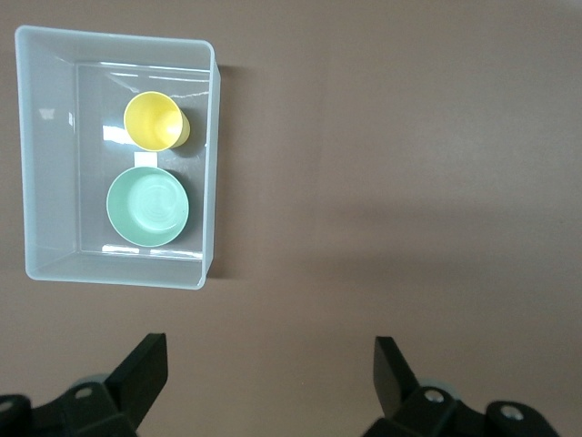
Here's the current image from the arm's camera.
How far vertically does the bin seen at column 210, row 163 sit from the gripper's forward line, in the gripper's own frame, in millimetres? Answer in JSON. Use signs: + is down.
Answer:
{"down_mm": -114}
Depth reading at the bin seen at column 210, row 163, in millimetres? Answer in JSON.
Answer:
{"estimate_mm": 481}
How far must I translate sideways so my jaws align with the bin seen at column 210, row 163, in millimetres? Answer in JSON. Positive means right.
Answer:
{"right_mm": -104}
